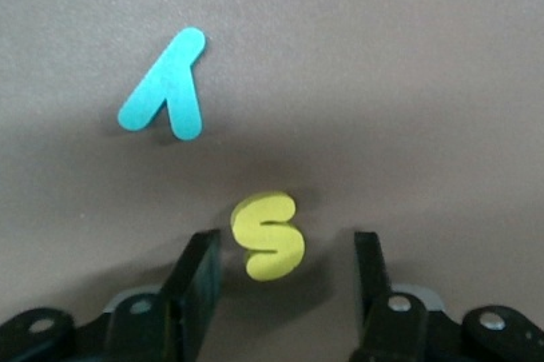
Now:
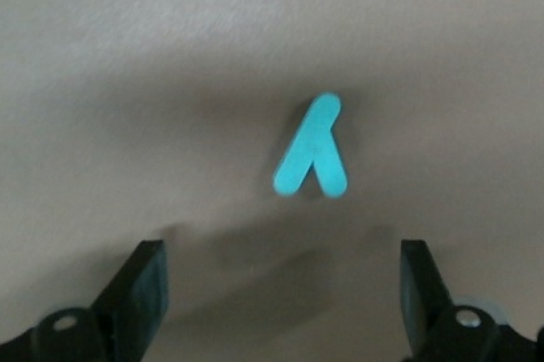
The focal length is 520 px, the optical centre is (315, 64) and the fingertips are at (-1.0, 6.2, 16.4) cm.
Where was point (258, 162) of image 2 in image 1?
[105, 92]
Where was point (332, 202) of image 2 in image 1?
[183, 146]
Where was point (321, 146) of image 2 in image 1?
[177, 83]
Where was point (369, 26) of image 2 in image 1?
out of view
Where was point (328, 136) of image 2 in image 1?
[186, 74]
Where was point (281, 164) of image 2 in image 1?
[129, 97]
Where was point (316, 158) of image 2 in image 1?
[169, 95]
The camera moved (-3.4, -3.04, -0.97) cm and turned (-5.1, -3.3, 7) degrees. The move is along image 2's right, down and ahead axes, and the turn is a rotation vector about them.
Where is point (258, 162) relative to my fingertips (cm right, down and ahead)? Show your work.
Match in image 1: (105, 92)
Lens distortion: small
With the camera's turn undone = (105, 92) rotated by (5.1, 3.3, -7) degrees = (142, 69)
Parallax in x = 142 - 258 = -116 px
Pixels from centre = 142 - 315 = -173 px
Depth = (focal length * move right - pixels from centre * move ahead) / parallax = (520 * (-3.4) - (-173) * (-0.97)) / (-116) = (-1768 - 167.81) / (-116) = -1935.81 / (-116) = 16.7 cm
Right of the camera = (x - centre x) * depth / focal length = (258 - 315) * 16.7 / 520 = -1.8 cm
Down from the camera = (y - centre y) * depth / focal length = (162 - 64) * 16.7 / 520 = 3.1 cm
Offset = (right, down, depth) - fingertips = (-1.8, 3.1, 16.7) - (-1.0, 6.2, 16.4) = (-0.8, -3.1, 0.3) cm
Between the fingers? no
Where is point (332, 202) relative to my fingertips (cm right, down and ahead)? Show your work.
Match in image 1: (183, 146)
Lens distortion: small
With the camera's turn undone = (183, 146) rotated by (5.1, 3.3, -7) degrees = (224, 112)
Parallax in x = 224 - 332 = -108 px
Pixels from centre = 224 - 315 = -91 px
Depth = (focal length * move right - pixels from centre * move ahead) / parallax = (520 * (-3.4) - (-91) * (-0.97)) / (-108) = (-1768 - 88.27) / (-108) = -1856.27 / (-108) = 17.2 cm
Right of the camera = (x - centre x) * depth / focal length = (332 - 315) * 17.2 / 520 = 0.6 cm
Down from the camera = (y - centre y) * depth / focal length = (202 - 64) * 17.2 / 520 = 4.6 cm
Offset = (right, down, depth) - fingertips = (0.6, 4.6, 17.2) - (-1.0, 6.2, 16.4) = (1.6, -1.6, 0.8) cm
Between the fingers? maybe
